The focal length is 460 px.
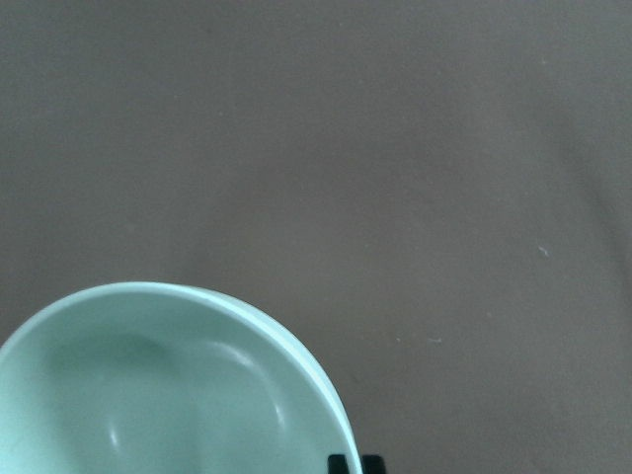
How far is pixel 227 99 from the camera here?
19.4 cm

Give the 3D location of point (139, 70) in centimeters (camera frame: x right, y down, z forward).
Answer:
(-7.7, -7.2, 19.8)

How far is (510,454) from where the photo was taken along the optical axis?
19.5cm

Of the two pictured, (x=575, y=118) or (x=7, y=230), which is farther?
(x=7, y=230)

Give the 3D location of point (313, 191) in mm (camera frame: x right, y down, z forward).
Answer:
(-2, -19, 194)

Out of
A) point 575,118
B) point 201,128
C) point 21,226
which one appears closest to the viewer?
point 575,118

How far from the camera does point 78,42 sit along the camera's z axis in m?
0.201

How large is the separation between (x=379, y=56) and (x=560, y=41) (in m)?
0.067

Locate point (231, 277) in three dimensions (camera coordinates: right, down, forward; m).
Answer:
(-0.039, 0.019, 0.205)

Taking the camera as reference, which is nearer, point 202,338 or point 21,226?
point 202,338

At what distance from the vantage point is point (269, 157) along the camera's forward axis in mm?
195

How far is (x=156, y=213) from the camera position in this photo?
0.207m

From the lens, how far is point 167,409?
18.9cm

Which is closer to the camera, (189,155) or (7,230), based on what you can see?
(189,155)

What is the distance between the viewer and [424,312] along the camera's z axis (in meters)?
0.193

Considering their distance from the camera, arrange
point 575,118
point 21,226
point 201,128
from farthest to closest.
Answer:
point 21,226, point 201,128, point 575,118

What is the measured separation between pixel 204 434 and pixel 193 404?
13 mm

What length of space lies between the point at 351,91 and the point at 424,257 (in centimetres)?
7.4

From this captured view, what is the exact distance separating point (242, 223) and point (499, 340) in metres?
0.119

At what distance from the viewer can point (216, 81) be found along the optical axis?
193 millimetres

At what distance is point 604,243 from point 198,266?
0.553 feet

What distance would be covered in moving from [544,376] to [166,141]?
0.189 meters

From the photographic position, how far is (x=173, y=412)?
18.9 centimetres
